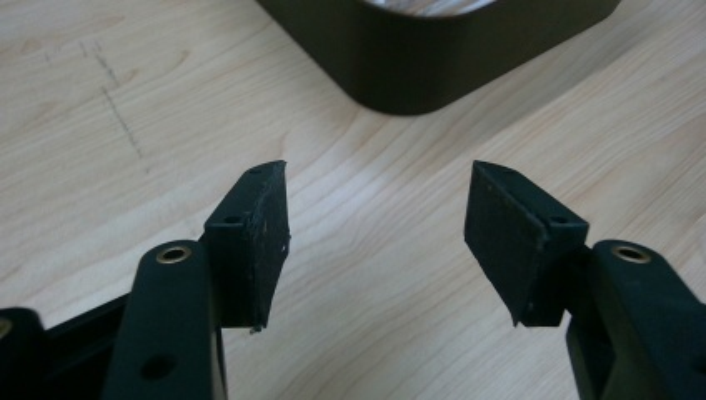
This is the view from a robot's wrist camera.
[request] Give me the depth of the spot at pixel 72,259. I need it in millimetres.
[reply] 162
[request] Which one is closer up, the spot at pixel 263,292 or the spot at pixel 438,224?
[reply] spot at pixel 263,292
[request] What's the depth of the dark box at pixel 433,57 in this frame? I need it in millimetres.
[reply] 176
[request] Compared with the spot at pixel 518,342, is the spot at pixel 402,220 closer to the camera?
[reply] No.
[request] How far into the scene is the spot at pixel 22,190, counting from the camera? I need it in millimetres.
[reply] 177
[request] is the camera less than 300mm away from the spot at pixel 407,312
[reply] Yes.
